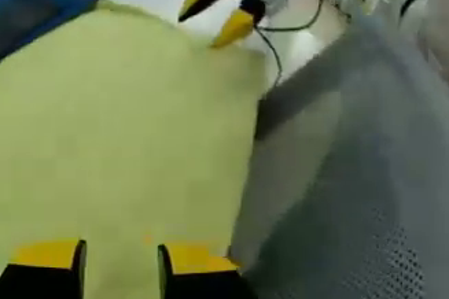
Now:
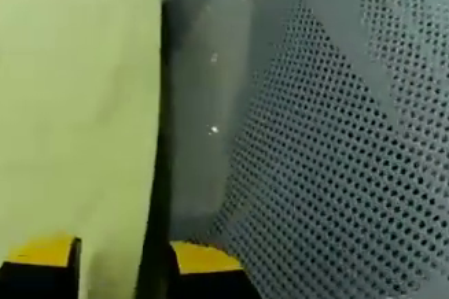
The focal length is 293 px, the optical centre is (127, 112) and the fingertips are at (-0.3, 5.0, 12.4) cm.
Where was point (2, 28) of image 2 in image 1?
[112, 76]
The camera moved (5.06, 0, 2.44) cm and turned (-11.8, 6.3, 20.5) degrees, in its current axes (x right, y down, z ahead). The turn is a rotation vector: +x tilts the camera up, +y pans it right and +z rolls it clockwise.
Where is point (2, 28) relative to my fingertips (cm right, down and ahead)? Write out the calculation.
Same point in image 1: (112, 76)
Lens distortion: too large to triangulate
Estimated depth ≈ 25.2 cm
Right of the camera ≈ -11.9 cm
Down from the camera ≈ -8.1 cm
From the fingertips = (right, down, depth) − fingertips = (-11.9, -8.1, 25.2) − (-0.3, 5.0, 12.4) = (-11.6, -13.1, 12.8) cm
Would the fingertips close on that exact spot? no
